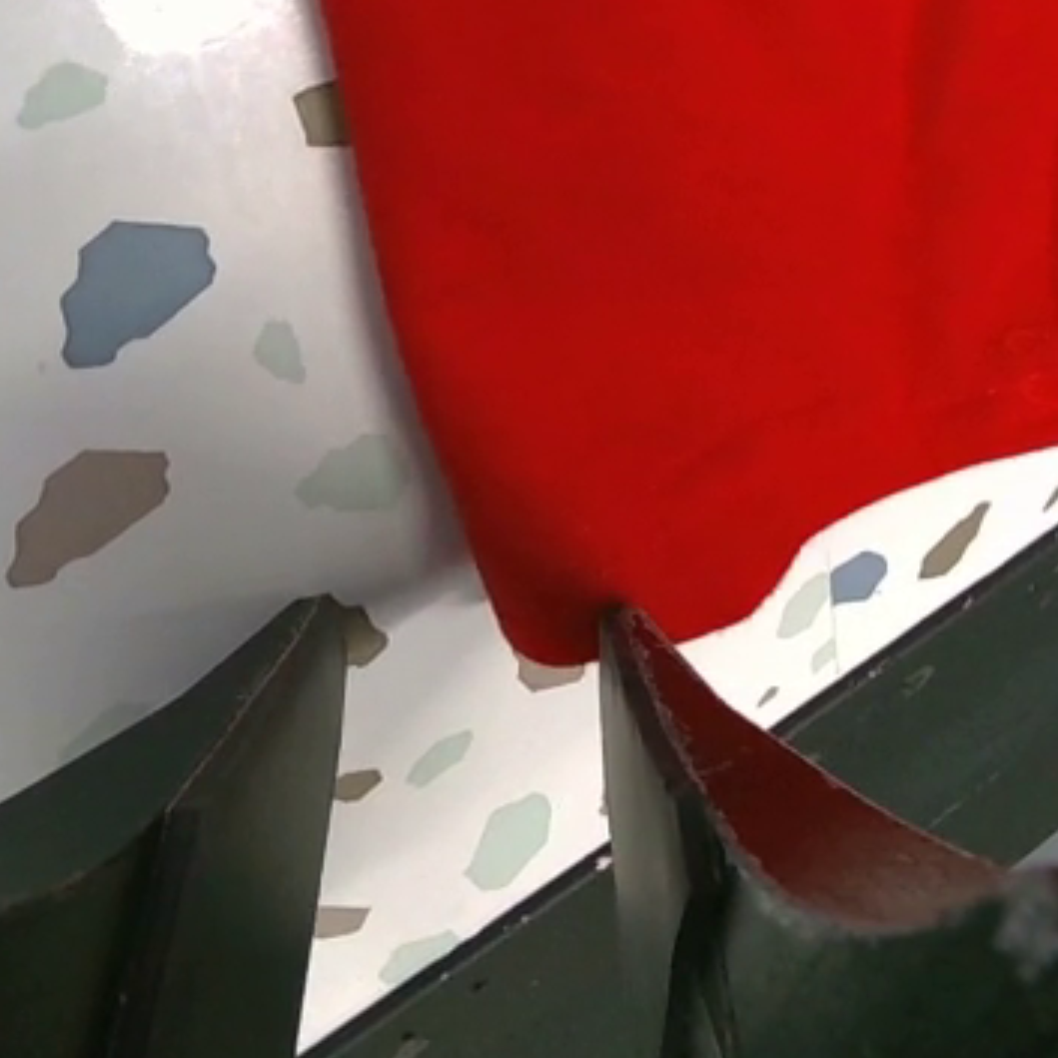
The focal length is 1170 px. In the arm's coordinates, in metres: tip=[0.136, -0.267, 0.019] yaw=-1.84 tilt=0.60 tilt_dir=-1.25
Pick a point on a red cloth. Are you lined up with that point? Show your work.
Red cloth: at (807, 46)
Where the gripper would land if it went straight down: (421, 569)
Offset right in the image: about 0.052 m
Offset up in the image: about 0.065 m
Image right, in the arm's axes = (cos(yaw), sin(yaw)) = (cos(-1.84), sin(-1.84)) = (-0.266, -0.964)
Image up, in the arm's axes = (-sin(yaw), cos(yaw)) = (0.964, -0.266)
Move = offset right * image right + offset up * image up = 0.052 * (-0.266, -0.964) + 0.065 * (0.964, -0.266) = (0.049, -0.067) m
New position = tip + move = (0.136, -0.267) + (0.049, -0.067) = (0.185, -0.334) m
Length of the move = sqrt(0.049^2 + (-0.067)^2) = 0.083 m
Lined up (within 0.02 m)? 0.083 >= 0.02, so no
